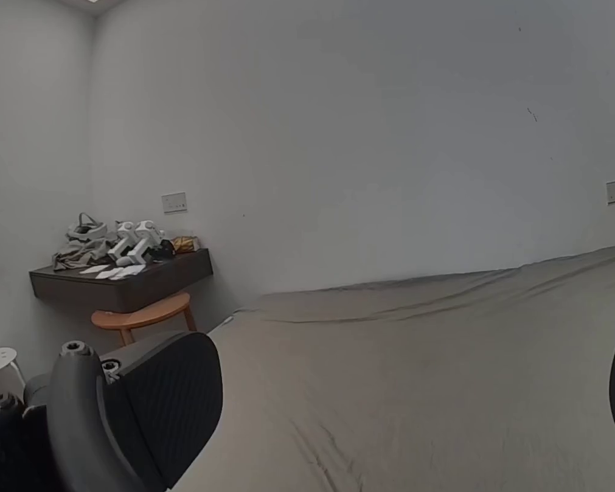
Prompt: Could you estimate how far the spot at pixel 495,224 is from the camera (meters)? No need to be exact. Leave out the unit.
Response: 1.28

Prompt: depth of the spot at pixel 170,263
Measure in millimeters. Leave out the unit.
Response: 1556

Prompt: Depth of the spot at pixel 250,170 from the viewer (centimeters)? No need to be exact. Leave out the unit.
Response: 162

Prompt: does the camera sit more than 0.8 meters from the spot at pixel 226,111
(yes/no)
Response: yes

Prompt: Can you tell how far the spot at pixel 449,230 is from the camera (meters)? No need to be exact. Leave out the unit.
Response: 1.36

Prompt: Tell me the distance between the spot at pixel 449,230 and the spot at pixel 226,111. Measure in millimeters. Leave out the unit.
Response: 1190

